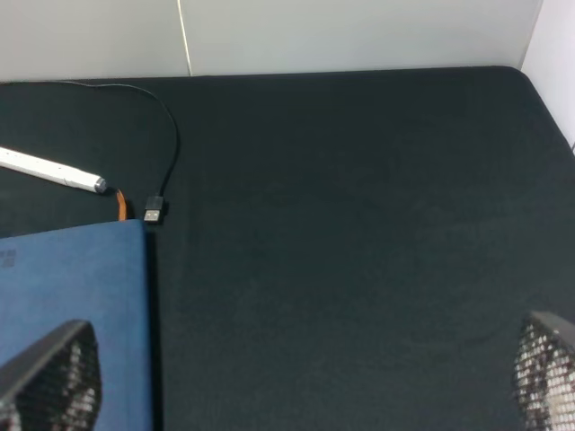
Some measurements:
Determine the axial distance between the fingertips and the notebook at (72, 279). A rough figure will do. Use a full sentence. The along-axis distance from the fingertips to the notebook at (72, 279) works out to 0.25 meters.
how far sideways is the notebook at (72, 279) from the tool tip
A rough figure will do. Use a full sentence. The left-right offset of the notebook at (72, 279) with respect to the end effector is 0.16 meters left.
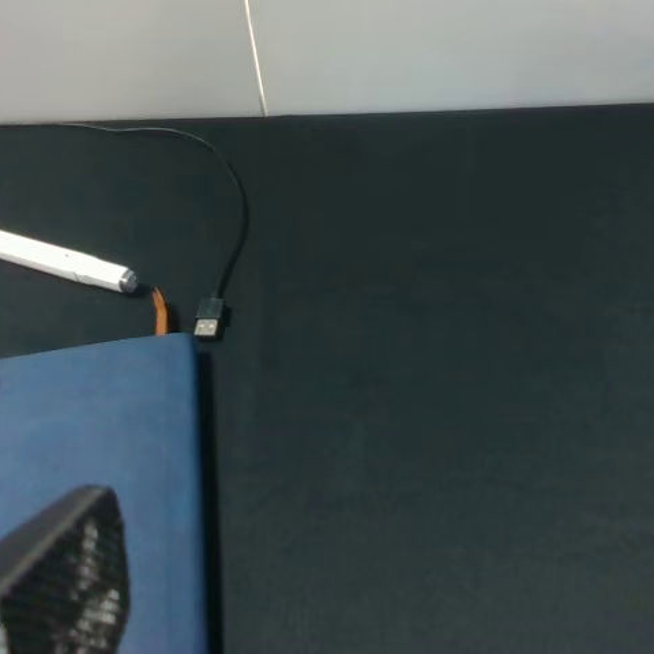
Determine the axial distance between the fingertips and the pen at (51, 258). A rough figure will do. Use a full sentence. The along-axis distance from the fingertips to the pen at (51, 258) works out to 0.38 meters.
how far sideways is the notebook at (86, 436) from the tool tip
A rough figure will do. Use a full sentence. The left-right offset of the notebook at (86, 436) with respect to the end effector is 0.16 meters left.
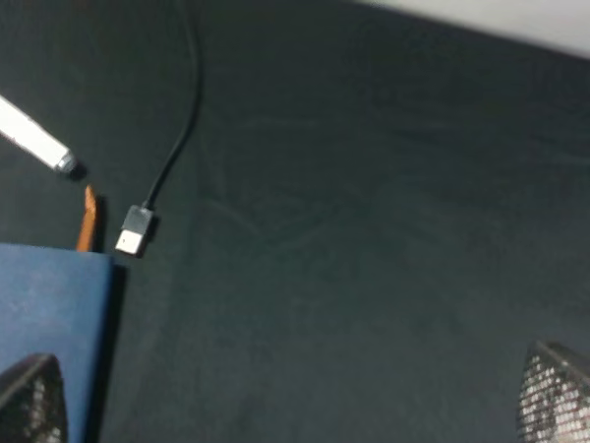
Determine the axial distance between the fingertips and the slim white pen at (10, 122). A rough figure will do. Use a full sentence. The along-axis distance from the fingertips to the slim white pen at (10, 122) works out to 0.27 meters.
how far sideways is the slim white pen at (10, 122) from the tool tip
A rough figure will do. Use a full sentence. The left-right offset of the slim white pen at (10, 122) with respect to the end effector is 0.16 meters left.
